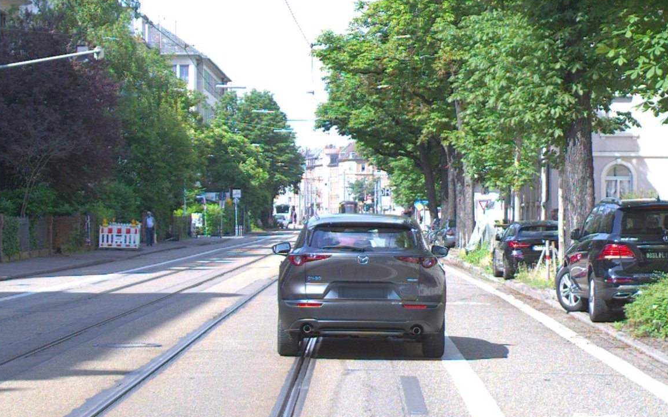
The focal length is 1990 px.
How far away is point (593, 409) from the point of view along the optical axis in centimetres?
1607

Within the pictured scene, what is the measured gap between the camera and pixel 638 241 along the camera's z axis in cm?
2783

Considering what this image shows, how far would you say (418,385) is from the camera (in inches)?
691

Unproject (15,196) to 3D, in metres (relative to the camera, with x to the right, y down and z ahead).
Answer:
(-11.26, -0.40, 70.85)

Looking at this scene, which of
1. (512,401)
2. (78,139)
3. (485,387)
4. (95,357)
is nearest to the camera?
(512,401)

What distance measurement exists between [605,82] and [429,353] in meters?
16.0

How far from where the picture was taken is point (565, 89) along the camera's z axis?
1449 inches

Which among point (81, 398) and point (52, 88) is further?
point (52, 88)

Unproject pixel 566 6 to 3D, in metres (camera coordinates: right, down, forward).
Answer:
(4.29, -3.70, 36.78)

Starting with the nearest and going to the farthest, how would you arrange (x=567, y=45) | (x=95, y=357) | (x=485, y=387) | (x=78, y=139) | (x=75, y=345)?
1. (x=485, y=387)
2. (x=95, y=357)
3. (x=75, y=345)
4. (x=567, y=45)
5. (x=78, y=139)

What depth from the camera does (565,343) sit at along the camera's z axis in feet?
78.7

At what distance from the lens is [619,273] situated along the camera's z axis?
27.7 metres

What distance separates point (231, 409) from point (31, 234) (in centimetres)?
5149

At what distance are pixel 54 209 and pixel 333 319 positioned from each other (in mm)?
52183

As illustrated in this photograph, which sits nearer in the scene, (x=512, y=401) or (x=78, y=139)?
(x=512, y=401)

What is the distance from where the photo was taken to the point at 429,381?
58.9 feet

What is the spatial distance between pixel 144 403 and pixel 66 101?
5662cm

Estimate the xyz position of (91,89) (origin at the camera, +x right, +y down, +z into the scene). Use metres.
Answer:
(-8.78, -4.29, 72.50)

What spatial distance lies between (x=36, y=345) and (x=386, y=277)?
4.77 meters

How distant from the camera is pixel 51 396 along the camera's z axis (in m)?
16.5

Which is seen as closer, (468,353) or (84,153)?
(468,353)

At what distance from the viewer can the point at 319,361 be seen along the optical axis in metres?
20.3

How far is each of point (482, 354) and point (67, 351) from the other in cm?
450
